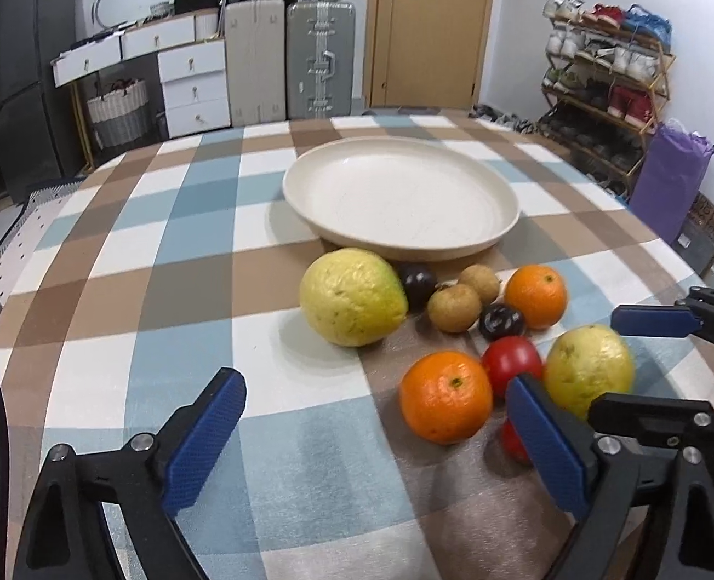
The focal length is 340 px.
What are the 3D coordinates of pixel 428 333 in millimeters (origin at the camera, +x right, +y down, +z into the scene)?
(46, 28, 211)

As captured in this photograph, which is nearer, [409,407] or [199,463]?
[199,463]

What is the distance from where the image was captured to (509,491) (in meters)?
0.136

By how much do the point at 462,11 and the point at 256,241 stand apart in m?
2.672

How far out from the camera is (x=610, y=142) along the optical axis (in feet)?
4.203

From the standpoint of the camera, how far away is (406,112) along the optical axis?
229.5 centimetres

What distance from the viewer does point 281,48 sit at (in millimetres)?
1422

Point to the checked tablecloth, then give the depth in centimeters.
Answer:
[126, 285], 23.0 centimeters

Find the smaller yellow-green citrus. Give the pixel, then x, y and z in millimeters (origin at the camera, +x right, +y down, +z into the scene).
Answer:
(589, 367), at (99, 35, 117)

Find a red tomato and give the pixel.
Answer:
(513, 441)

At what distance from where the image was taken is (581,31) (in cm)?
108.6

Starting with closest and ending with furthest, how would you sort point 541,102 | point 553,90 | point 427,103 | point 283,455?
point 283,455 < point 553,90 < point 541,102 < point 427,103

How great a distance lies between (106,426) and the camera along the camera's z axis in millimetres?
147

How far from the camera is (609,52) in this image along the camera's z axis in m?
0.979

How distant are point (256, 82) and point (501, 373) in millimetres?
1916

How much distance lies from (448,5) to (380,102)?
970 mm

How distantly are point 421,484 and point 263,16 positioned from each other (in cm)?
194.8

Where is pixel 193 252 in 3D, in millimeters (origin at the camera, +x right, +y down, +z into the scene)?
(-139, -30, 261)

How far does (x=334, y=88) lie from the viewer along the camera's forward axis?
64.34 inches

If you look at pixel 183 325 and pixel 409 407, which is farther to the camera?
pixel 183 325
